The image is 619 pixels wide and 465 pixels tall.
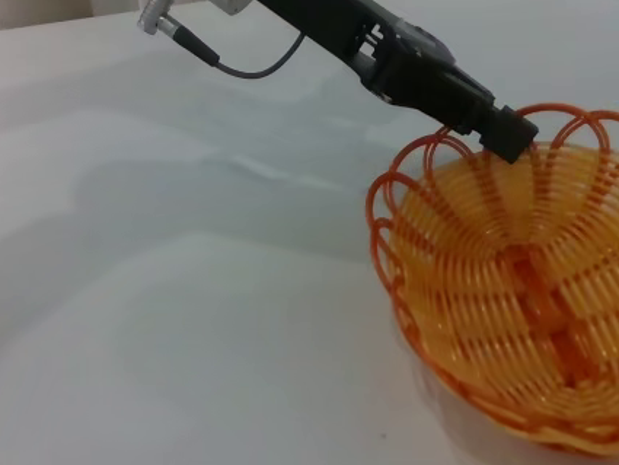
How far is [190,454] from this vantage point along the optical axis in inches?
12.73

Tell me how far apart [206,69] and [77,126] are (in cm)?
11.1

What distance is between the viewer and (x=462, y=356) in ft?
1.171

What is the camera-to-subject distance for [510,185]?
1.372 feet

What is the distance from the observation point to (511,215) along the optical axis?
0.418 m

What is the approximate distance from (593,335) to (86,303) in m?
0.220

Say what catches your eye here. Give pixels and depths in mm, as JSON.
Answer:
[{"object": "basket", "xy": [555, 286], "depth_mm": 391}, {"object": "white table", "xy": [75, 373], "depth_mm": 361}]

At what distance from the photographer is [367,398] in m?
0.345

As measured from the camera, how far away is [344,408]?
1.117ft

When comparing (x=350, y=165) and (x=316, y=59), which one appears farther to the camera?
(x=316, y=59)

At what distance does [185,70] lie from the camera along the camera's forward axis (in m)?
0.624

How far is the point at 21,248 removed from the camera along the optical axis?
1.447 feet

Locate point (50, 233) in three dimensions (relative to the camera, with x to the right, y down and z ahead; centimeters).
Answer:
(-13.4, 0.1, 45.1)

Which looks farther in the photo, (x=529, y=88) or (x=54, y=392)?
(x=529, y=88)

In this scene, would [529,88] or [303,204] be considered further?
[529,88]

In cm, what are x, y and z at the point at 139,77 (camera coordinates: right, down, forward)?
(-12.0, -10.8, 61.5)

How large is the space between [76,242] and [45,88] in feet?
0.673

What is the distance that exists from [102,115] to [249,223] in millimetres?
170
